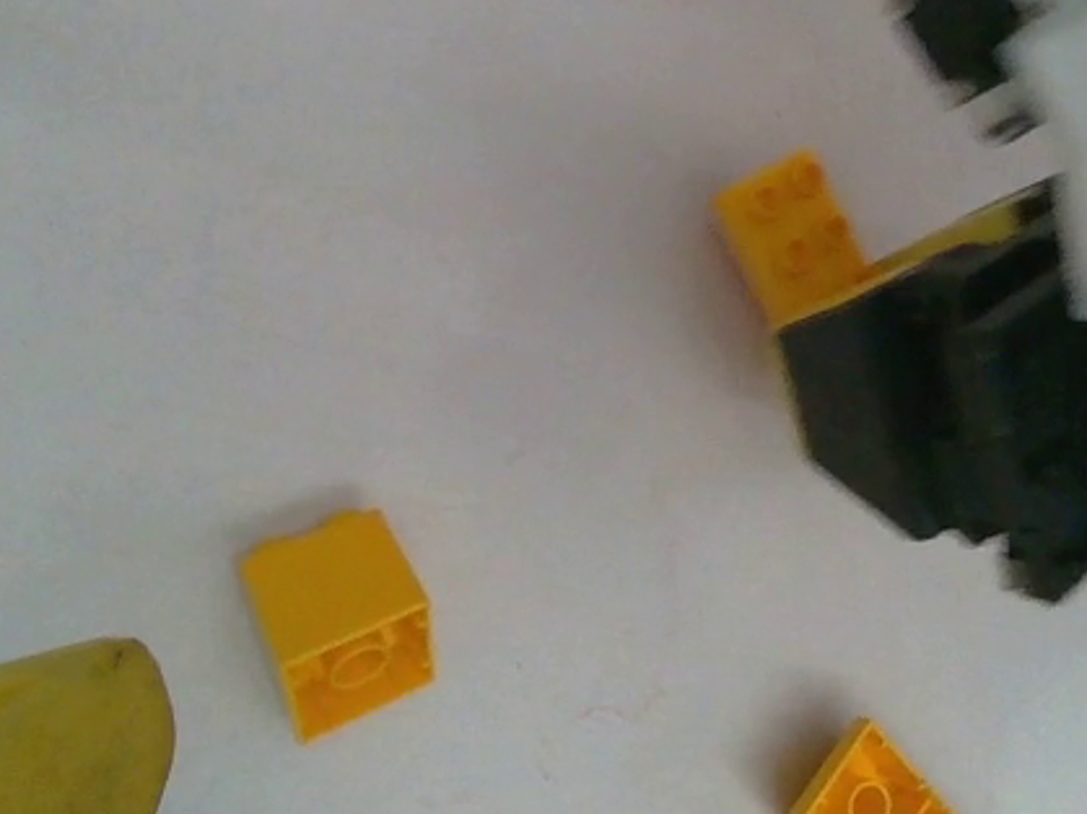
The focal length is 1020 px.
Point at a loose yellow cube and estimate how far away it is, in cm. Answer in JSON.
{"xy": [338, 626], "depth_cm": 20.5}
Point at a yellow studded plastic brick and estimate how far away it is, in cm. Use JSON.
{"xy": [784, 232], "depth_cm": 27.9}
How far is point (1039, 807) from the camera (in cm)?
30.9
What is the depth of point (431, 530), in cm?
24.4
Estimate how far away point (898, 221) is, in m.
0.32
